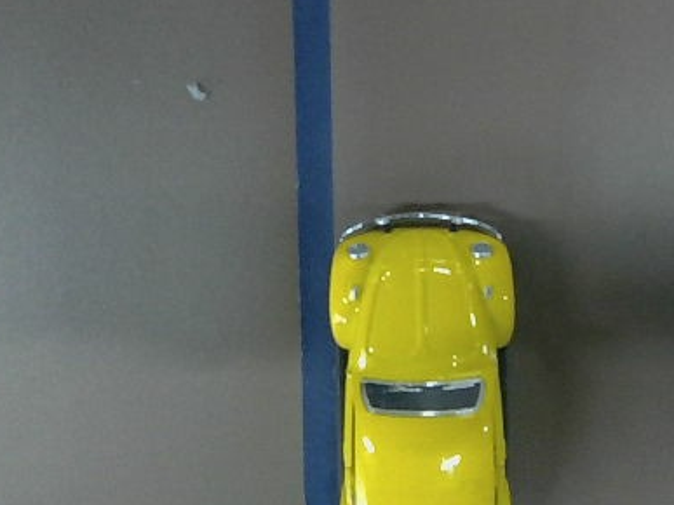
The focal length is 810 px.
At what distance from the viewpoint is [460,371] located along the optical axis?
19.0cm

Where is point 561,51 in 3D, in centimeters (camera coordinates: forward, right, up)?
(20.6, 5.8, 5.2)

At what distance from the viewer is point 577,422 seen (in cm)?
22.2

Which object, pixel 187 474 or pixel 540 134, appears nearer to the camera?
pixel 540 134

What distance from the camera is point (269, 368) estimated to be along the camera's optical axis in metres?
0.23

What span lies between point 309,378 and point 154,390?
0.04 m

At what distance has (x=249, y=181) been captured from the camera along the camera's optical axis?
8.71 inches

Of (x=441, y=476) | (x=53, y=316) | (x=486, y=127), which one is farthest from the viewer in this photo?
(x=53, y=316)

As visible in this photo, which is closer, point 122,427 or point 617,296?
point 617,296

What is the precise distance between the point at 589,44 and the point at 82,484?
0.621 ft

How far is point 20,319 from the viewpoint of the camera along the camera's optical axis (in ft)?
0.77

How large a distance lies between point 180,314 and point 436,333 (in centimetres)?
7.8

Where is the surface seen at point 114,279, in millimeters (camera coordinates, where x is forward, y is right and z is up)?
(231, -62, -8)

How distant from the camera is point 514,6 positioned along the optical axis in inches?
8.07

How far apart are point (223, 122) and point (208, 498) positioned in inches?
4.29

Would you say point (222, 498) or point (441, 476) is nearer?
point (441, 476)

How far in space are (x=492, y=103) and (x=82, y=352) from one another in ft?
0.44

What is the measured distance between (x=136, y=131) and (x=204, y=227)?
0.03 meters

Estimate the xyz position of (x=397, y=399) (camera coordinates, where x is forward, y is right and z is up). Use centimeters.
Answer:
(19.1, 1.5, -3.5)

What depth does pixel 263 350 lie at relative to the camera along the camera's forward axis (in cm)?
22.9

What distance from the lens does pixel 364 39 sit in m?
0.21

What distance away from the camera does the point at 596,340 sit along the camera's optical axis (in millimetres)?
217

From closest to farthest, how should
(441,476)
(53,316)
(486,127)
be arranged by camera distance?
(441,476)
(486,127)
(53,316)
